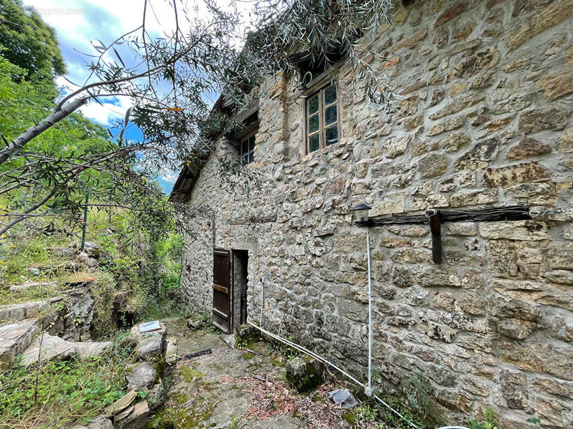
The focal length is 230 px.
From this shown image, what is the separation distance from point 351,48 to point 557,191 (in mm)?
1791

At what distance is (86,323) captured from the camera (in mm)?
3728

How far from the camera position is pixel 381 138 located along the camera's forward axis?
2.29 meters

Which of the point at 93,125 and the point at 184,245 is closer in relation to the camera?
the point at 184,245

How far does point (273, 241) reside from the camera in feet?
11.7

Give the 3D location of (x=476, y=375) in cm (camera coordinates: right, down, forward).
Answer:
(135, 115, 162)

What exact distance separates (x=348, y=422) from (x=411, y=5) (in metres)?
3.88

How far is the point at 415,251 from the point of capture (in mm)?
1989

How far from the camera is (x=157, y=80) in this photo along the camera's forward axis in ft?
5.94

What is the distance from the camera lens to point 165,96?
2067mm

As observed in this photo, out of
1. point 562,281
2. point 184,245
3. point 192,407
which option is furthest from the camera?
point 184,245

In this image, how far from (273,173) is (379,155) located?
1.75 metres

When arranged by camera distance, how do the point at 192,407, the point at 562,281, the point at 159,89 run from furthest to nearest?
the point at 192,407
the point at 159,89
the point at 562,281

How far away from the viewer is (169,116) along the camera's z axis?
229cm

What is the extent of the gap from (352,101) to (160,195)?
2.45 metres

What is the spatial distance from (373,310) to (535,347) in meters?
1.09

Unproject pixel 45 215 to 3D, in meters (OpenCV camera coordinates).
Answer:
(-1.52, 0.01, 1.43)

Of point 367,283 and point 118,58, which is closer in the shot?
point 118,58

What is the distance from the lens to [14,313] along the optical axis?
2.78 m

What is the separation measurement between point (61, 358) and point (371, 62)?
439 centimetres

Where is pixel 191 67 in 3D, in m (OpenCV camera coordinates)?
(-0.83, -1.28, 1.97)

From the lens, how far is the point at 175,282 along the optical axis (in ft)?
25.9

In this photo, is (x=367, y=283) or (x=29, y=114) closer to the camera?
(x=367, y=283)
